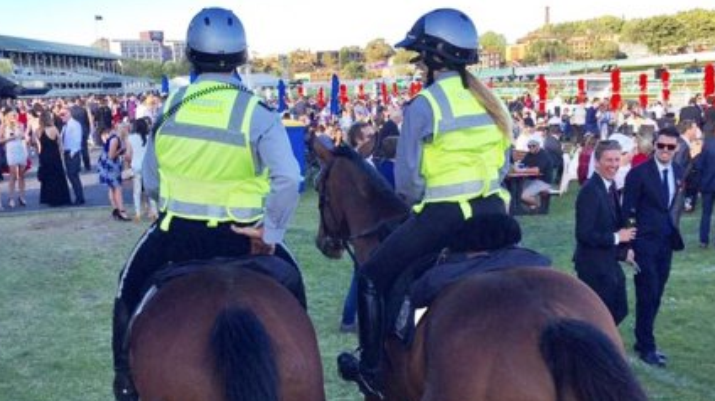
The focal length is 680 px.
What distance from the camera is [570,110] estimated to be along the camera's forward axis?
25127 mm

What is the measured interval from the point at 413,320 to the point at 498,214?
633mm

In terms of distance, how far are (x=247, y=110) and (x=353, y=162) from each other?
1.59 metres

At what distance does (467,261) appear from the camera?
123 inches

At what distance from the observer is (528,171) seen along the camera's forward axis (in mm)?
12894

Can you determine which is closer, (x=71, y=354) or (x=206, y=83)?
(x=206, y=83)

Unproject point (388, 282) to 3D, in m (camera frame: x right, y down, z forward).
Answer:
(0.15, 0.41, 3.45)

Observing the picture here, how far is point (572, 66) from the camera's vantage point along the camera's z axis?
52516mm

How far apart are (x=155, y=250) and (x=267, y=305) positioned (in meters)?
0.78

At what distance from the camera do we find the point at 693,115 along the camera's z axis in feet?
56.9

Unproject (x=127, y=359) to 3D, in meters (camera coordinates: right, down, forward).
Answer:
(-1.05, 0.73, 3.06)

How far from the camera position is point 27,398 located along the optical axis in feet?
18.2

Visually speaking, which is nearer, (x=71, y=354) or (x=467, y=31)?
(x=467, y=31)

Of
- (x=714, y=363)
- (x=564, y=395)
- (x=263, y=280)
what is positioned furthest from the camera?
(x=714, y=363)

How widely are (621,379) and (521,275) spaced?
60cm

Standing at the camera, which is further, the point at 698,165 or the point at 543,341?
the point at 698,165

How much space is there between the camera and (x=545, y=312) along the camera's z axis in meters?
2.58

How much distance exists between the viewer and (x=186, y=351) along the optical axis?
260 centimetres

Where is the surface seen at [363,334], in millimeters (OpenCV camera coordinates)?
(28, 728, 3742)

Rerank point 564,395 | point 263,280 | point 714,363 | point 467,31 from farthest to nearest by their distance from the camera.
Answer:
point 714,363, point 467,31, point 263,280, point 564,395

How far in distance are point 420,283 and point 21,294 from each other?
23.0 ft

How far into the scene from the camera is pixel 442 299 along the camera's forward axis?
9.75ft

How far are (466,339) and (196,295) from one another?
3.54ft
